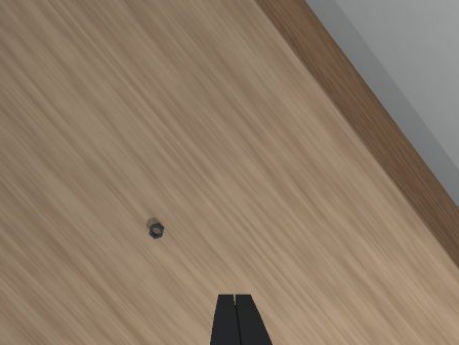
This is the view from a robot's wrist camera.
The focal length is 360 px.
does the nut fall within 500 mm of gripper tips -> yes
So how far away from us is the spot at <342, 254> in this picture? -> The distance from the camera to the spot at <342, 254> is 354 mm.
how far is the spot at <4, 221> away from the gripper tips -> The distance separating the spot at <4, 221> from the fingertips is 302 mm.
Does the spot at <342, 254> lie left or right of the jaws? -> Relative to the gripper, the spot at <342, 254> is on the right.
